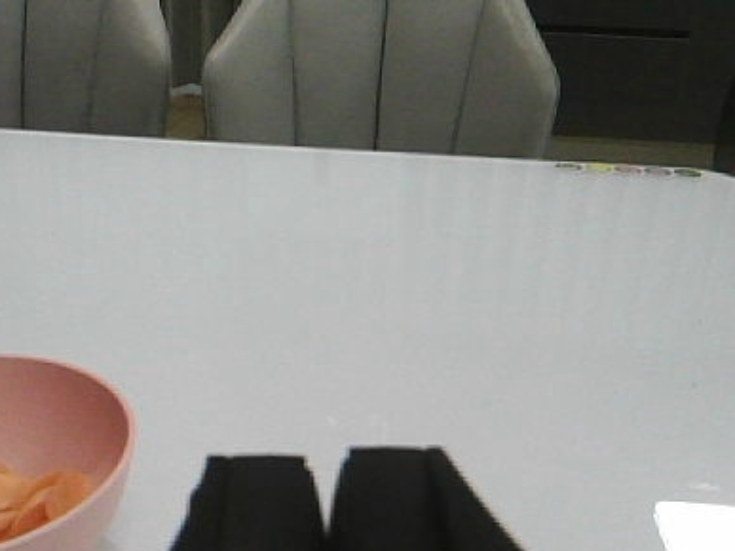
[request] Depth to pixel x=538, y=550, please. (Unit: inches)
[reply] About 15.9 inches
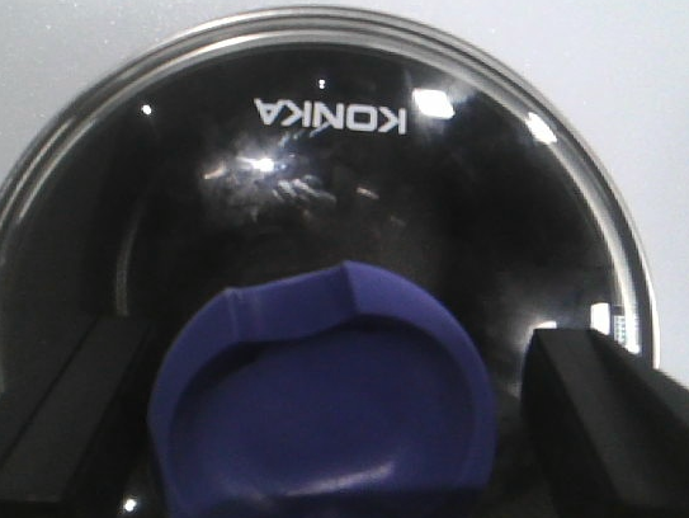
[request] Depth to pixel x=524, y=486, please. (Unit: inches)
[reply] About 6.4 inches
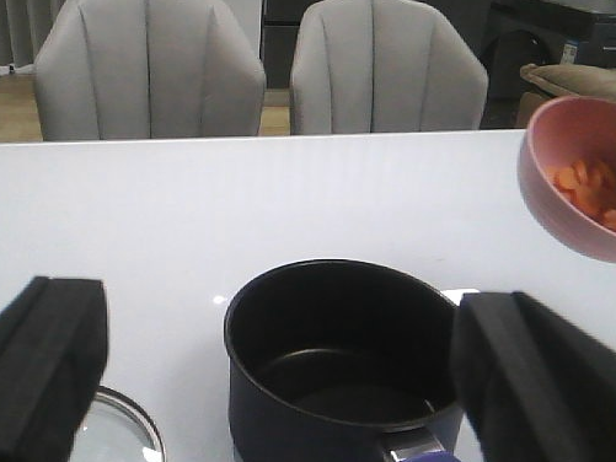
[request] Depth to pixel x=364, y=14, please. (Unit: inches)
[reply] About 54.7 inches
